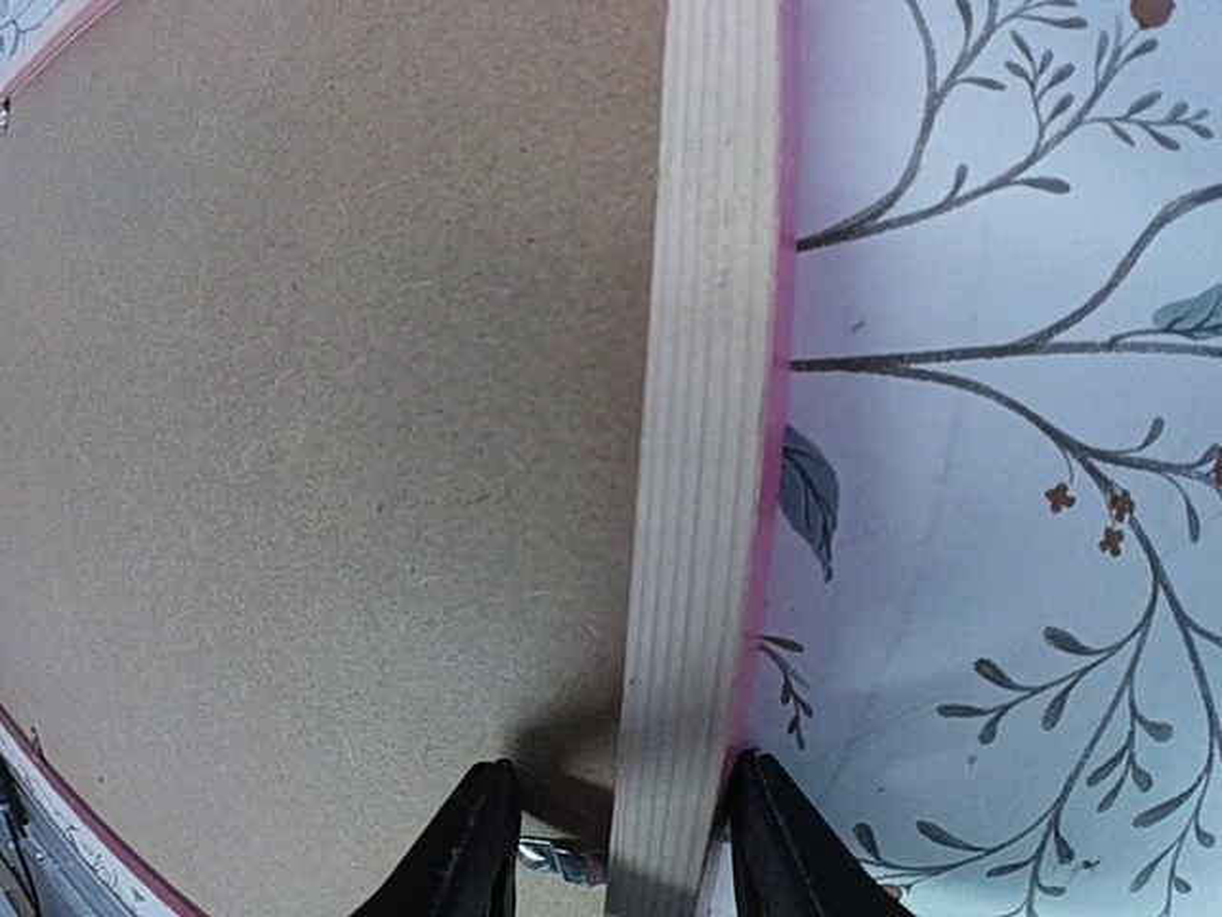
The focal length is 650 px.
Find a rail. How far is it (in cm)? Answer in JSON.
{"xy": [707, 383], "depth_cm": 7.9}
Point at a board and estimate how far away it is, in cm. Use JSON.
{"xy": [325, 383], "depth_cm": 10.8}
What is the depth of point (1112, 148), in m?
0.065
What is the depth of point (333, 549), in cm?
11.1
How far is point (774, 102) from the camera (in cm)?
7.2
